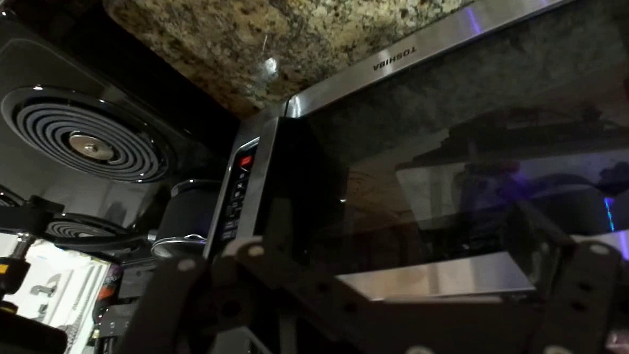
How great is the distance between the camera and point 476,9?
34.4 cm

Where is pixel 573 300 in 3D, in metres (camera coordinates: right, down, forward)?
(0.058, 0.028, 0.086)

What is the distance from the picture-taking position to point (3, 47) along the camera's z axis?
440mm

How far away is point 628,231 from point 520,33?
0.587 ft

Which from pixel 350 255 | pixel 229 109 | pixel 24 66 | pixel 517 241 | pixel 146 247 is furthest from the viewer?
pixel 146 247

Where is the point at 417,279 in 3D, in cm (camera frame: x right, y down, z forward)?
(7.1, 7.0, 26.6)

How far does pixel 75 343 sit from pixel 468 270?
150.5 centimetres

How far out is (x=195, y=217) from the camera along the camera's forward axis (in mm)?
639

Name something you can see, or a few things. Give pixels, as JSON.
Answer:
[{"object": "microwave door", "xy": [409, 143]}]

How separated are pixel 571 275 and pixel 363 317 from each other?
0.06 meters

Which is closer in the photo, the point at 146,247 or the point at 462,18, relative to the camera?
the point at 462,18

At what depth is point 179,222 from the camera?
25.43 inches

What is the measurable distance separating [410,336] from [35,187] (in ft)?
2.91

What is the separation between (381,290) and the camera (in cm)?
28.1

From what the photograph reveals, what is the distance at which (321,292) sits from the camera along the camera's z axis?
9.0 cm

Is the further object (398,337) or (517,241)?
(517,241)

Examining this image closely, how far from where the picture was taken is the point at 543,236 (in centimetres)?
13.0

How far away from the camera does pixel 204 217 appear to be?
63.6 cm
